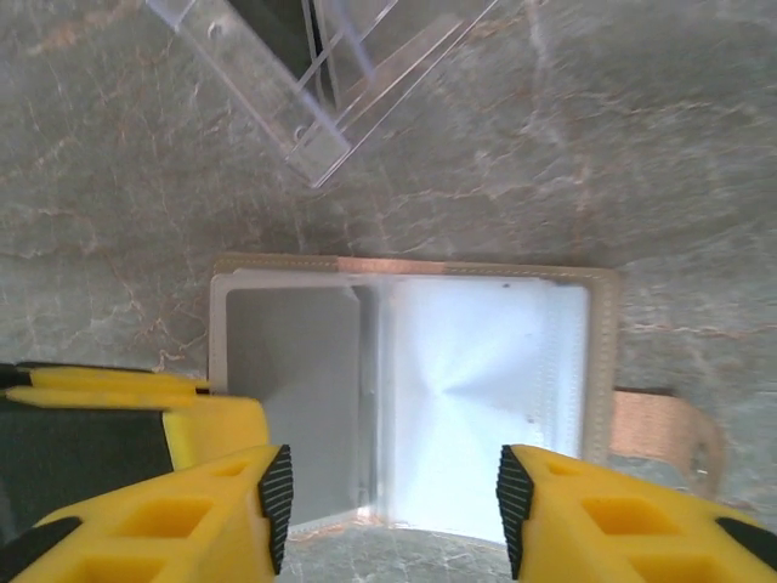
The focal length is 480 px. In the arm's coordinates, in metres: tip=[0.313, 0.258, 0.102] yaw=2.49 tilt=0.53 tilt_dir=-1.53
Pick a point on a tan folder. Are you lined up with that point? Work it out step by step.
Tan folder: pixel (486, 366)
Spot straight below the gripper: (473, 375)
Gap right in the picture ~ 0.004 m
Gap up in the picture ~ 0.004 m
Picture right, in the arm's axes = (cos(yaw), sin(yaw)) = (cos(2.49), sin(2.49)) = (-0.795, 0.606)
Picture up, in the arm's axes = (-sin(yaw), cos(yaw)) = (-0.606, -0.795)
Move = gap right * picture right + gap up * picture up = 0.004 * (-0.795, 0.606) + 0.004 * (-0.606, -0.795) = (-0.006, -0.001) m
Goal = tip + move = (0.313, 0.258) + (-0.006, -0.001) = (0.307, 0.257) m
Distance to move = sqrt((-0.006)**2 + (-0.001)**2) = 0.006 m
Lined up (within 0.02 m)? 0.006 < 0.02, so yes
